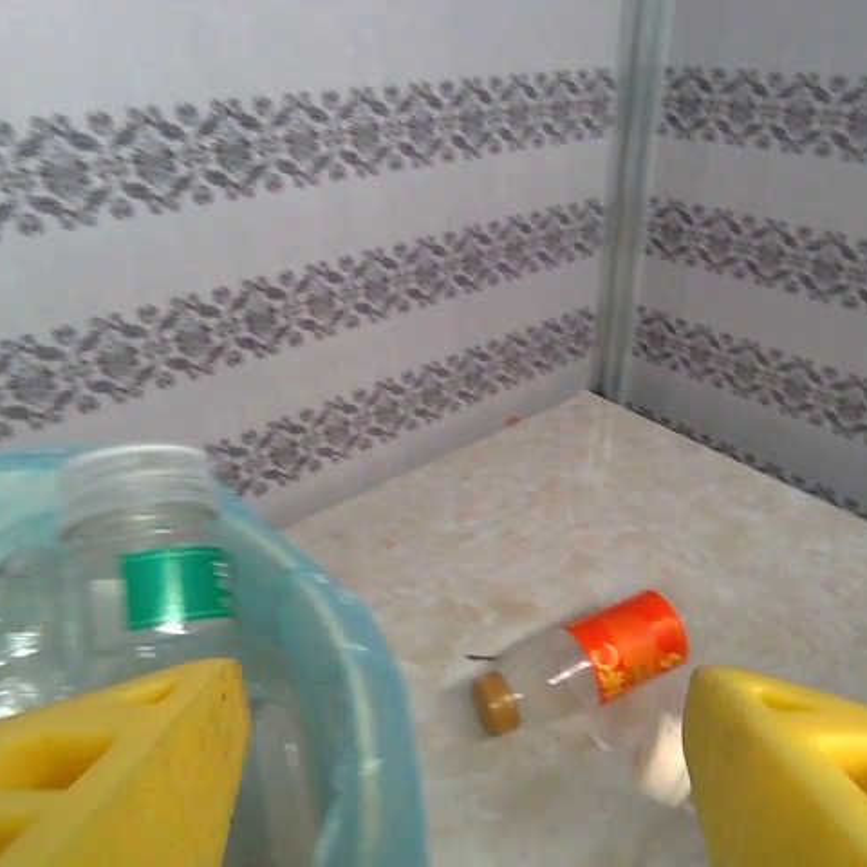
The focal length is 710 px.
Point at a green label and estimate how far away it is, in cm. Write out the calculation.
Location: (177, 586)
Edges: (127, 592), (227, 578)
Size in the image = √((227 − 127)² + (592 − 578)²) = 101 px
Real size ≈ 2.5 cm
Depth = focal length × real size ÷ size in the image = 710 × 2.5 ÷ 101 = 17.6 cm
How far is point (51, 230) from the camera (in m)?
0.472
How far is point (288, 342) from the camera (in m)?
0.626
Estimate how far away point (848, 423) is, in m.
0.731
